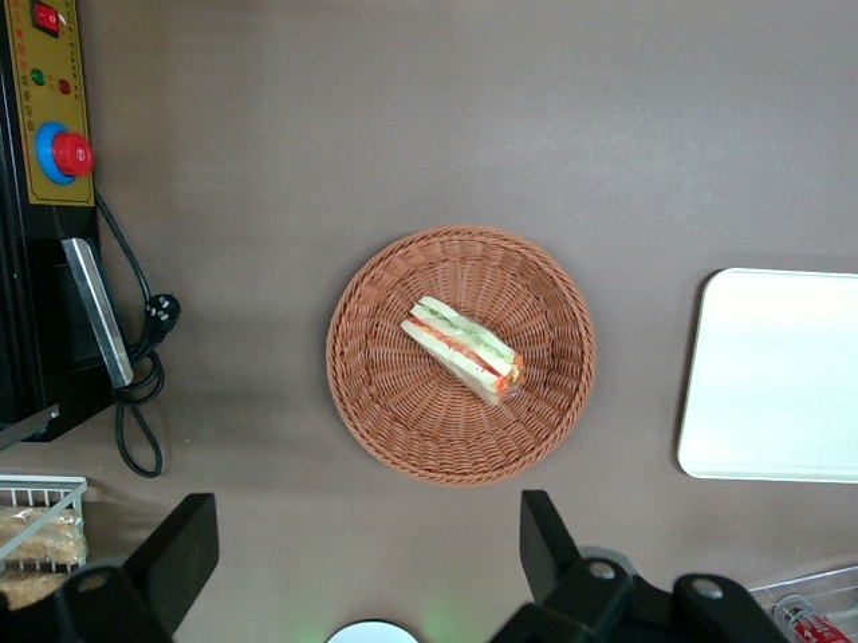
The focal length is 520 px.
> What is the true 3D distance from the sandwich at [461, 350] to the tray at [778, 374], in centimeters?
About 40.9 cm.
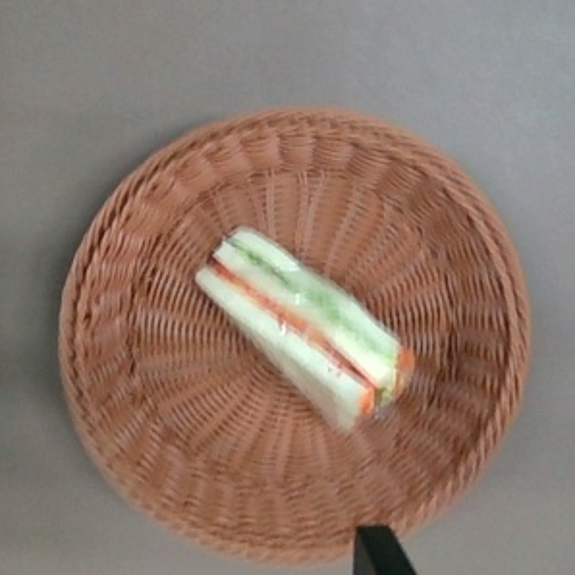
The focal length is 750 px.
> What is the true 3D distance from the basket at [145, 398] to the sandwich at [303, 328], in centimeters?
About 14.7 cm.
